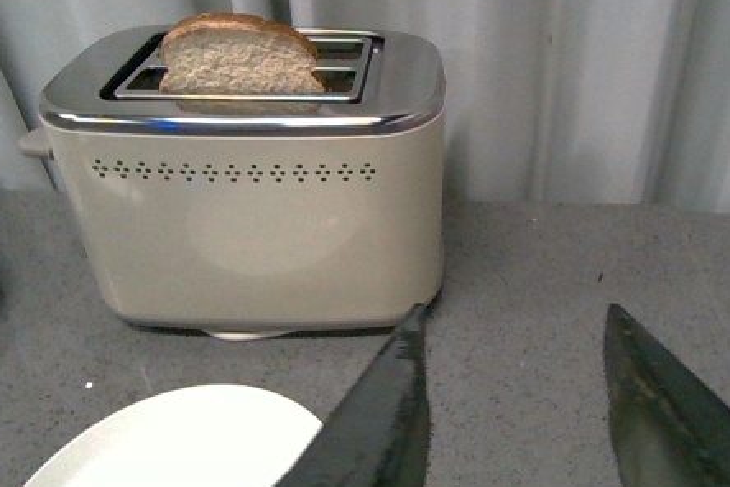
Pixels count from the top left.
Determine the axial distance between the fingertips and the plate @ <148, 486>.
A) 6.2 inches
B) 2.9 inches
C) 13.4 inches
A
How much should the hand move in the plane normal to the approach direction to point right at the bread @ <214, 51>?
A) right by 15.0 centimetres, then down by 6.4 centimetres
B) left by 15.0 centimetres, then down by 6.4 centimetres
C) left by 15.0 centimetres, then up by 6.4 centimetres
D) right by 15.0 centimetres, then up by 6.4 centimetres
B
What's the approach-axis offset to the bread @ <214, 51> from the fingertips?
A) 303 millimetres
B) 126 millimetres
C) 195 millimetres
A
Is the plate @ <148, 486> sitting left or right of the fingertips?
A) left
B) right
A
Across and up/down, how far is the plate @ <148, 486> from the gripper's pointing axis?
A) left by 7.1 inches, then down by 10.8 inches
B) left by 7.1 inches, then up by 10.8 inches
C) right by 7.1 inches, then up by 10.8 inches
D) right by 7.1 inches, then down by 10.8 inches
A
